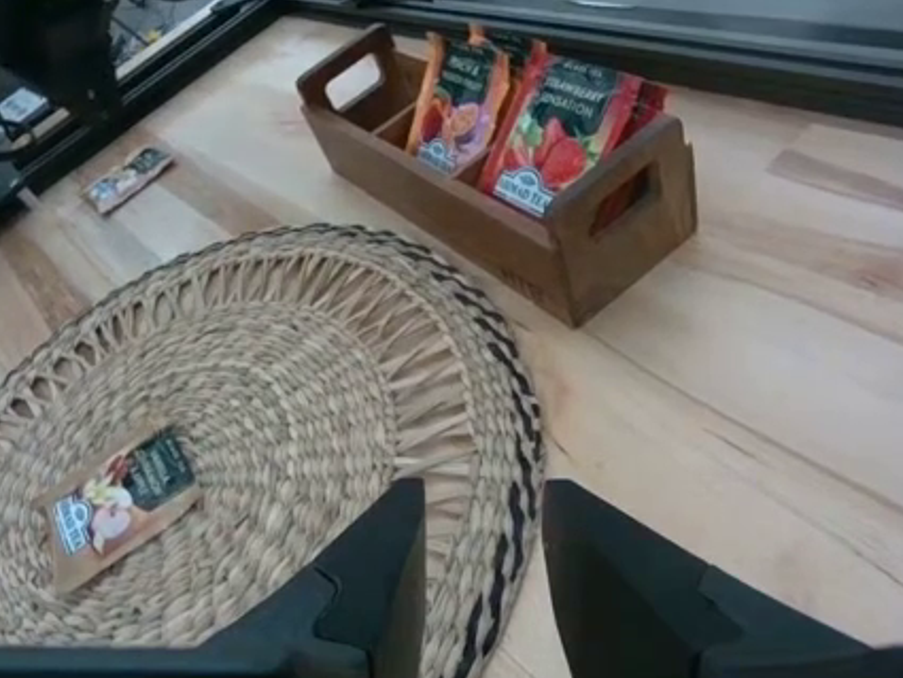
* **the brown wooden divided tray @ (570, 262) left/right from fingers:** 51 mm right
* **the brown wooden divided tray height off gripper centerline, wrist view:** 2 mm up
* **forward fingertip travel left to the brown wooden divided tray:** 183 mm
